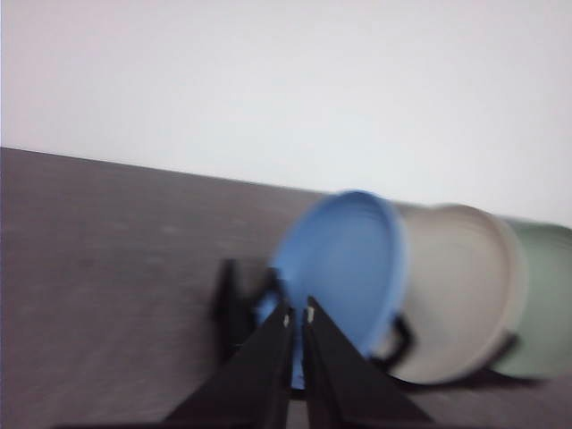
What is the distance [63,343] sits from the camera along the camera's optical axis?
1.252ft

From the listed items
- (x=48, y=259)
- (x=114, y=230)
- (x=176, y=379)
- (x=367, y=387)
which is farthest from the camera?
(x=114, y=230)

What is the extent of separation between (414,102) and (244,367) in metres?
0.81

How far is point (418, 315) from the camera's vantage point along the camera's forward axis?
472mm

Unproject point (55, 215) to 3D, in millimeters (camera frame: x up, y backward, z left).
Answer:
(-3, -544, 322)

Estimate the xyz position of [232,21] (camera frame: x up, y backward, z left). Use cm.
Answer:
(30.9, -65.3, 10.3)

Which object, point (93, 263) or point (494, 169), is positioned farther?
point (494, 169)

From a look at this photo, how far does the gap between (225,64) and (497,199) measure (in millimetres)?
739

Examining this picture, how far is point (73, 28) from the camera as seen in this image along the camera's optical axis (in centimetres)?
60.6

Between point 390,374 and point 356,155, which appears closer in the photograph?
point 390,374

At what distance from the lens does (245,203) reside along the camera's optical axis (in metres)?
0.72

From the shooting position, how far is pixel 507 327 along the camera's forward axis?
0.37 m

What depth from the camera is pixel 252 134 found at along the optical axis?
761 mm

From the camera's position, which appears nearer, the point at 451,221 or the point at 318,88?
the point at 451,221

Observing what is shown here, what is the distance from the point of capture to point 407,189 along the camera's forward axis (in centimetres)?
93.0

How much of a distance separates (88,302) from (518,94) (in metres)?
0.88

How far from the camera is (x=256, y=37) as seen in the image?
0.68m

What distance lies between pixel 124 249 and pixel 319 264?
0.831 feet

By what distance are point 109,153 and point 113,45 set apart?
0.591 ft

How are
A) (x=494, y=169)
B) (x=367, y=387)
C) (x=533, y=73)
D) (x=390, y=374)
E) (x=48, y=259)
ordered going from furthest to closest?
(x=494, y=169) → (x=533, y=73) → (x=48, y=259) → (x=390, y=374) → (x=367, y=387)

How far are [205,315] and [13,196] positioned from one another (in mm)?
328

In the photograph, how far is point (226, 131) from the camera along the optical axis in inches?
29.32

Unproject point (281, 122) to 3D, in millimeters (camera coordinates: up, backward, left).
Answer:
(171, -764, 29)
